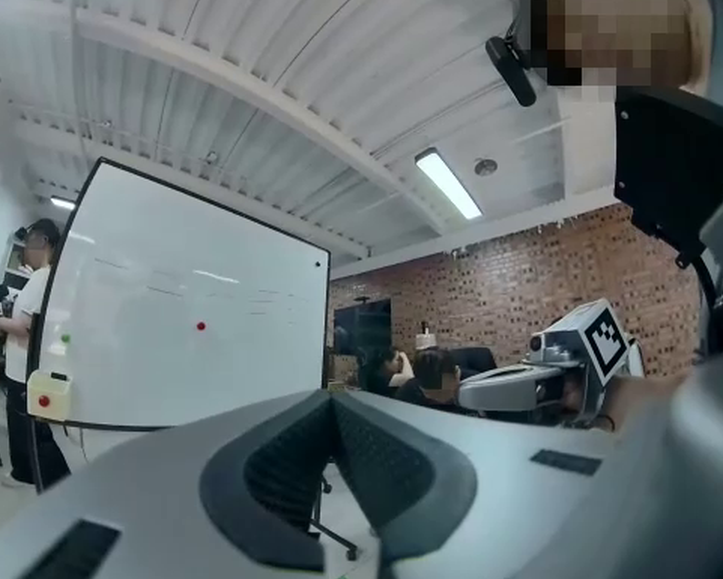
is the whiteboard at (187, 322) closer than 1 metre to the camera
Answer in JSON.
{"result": true}

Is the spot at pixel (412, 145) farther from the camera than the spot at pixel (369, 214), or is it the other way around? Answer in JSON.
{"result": "spot at pixel (369, 214)"}

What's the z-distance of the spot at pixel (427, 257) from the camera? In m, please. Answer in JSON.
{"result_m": 3.74}

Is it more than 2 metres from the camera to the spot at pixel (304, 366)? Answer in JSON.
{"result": false}

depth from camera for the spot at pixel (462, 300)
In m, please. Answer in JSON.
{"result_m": 3.26}

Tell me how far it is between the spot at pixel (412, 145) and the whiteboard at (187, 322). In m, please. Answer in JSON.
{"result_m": 2.49}

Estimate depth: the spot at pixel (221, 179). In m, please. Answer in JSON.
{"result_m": 2.46}

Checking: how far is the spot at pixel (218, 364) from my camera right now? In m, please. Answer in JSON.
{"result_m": 0.80}

